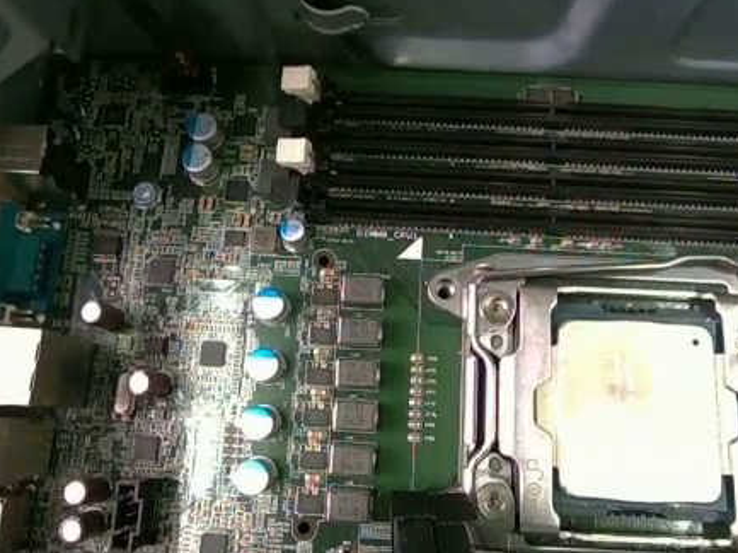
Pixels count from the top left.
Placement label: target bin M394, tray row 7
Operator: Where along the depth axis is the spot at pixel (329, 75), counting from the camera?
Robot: approx. 19 cm
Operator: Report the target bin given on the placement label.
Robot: The target bin is M394.
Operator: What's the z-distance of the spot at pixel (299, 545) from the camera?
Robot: approx. 17 cm
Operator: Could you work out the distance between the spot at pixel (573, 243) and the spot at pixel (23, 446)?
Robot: approx. 14 cm
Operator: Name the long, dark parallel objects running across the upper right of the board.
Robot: Memory (RAM) slots
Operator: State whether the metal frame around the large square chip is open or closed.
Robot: Closed
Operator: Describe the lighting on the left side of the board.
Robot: Bright, with glare spots
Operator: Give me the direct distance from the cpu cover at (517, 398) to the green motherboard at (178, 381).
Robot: approx. 8 cm
